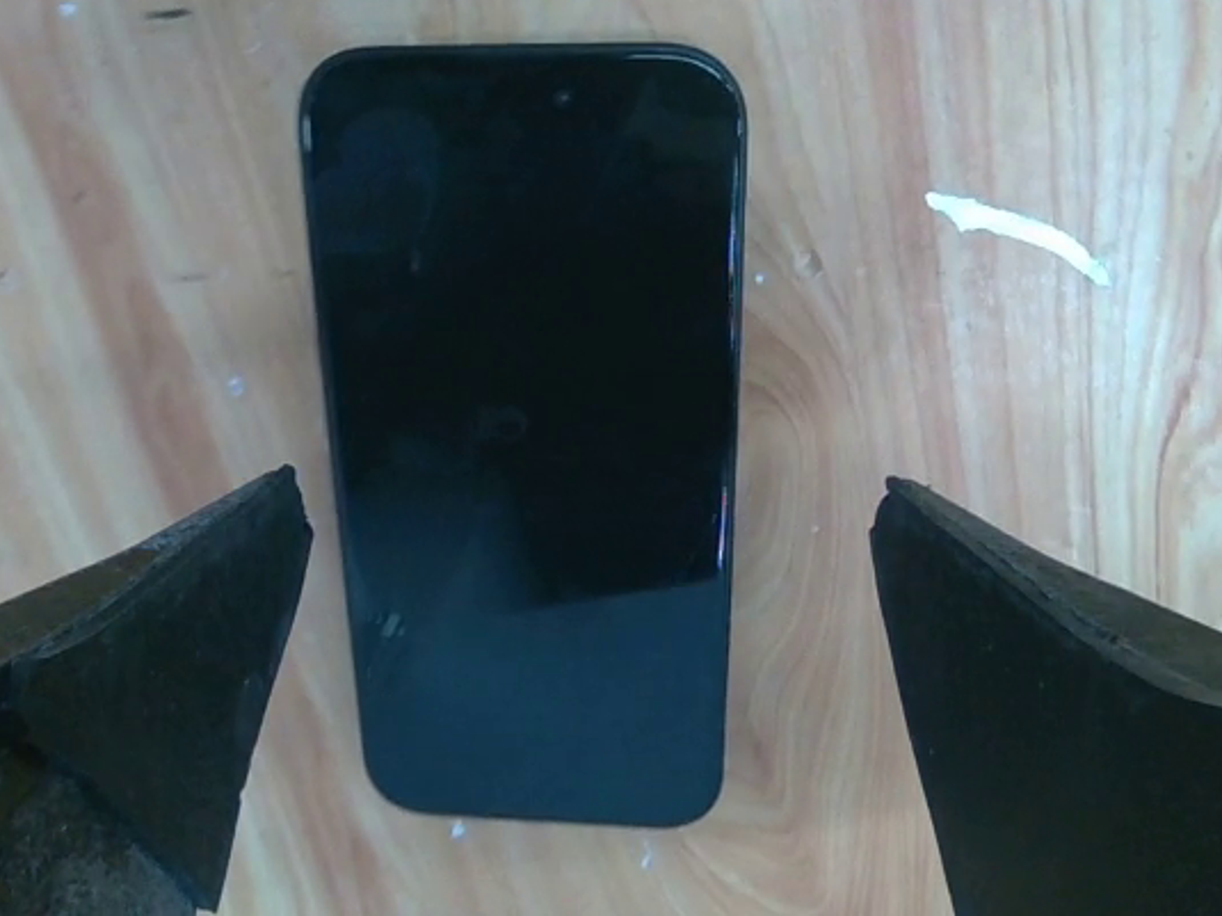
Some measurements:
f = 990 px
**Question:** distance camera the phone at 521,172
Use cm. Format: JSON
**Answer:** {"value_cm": 15.8}

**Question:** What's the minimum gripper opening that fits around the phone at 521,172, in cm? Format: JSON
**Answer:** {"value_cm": 7.2}

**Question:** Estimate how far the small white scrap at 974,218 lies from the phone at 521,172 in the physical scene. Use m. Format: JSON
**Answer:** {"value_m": 0.075}

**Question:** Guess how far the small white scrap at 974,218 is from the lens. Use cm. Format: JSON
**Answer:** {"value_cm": 16.3}

